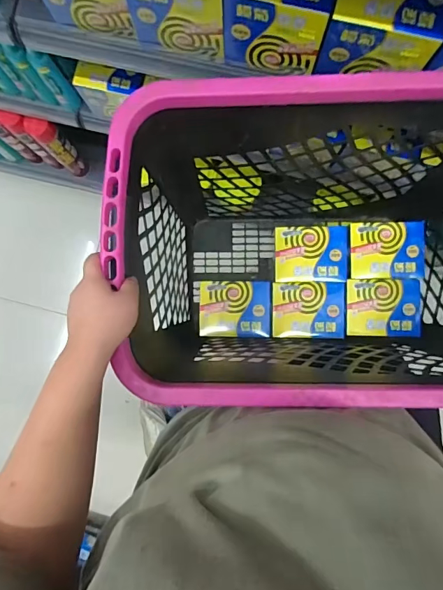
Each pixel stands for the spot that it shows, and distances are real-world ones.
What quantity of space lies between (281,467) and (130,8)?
59.9 cm

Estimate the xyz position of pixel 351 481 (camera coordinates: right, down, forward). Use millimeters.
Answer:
(86, 124, 269)

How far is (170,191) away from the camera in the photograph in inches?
26.47

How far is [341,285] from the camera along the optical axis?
2.487 feet

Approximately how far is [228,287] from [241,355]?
0.163 meters

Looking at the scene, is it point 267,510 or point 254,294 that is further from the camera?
point 254,294

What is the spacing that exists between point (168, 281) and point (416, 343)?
0.490 m

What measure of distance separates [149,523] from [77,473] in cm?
14.9

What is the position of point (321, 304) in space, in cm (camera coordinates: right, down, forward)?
(18.5, 1.9, 76.2)

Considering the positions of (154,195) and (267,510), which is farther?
(154,195)

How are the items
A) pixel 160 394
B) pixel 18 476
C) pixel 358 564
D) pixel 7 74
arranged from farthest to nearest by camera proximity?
pixel 7 74, pixel 160 394, pixel 18 476, pixel 358 564

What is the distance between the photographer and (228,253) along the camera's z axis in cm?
90.7

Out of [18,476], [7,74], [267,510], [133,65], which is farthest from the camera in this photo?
[7,74]

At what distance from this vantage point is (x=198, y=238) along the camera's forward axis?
89.5cm

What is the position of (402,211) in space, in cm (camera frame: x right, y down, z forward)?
(34.3, -15.7, 78.7)

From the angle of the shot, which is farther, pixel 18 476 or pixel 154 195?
pixel 154 195

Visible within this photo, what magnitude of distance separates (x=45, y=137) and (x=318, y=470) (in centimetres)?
102.3

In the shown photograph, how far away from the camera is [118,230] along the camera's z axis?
47.6 centimetres

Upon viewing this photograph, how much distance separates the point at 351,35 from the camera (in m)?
0.515

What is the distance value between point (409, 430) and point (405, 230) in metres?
0.376

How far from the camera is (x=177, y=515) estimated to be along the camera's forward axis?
25.3cm

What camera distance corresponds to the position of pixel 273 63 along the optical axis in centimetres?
60.0

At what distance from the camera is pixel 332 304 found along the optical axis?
2.489 feet
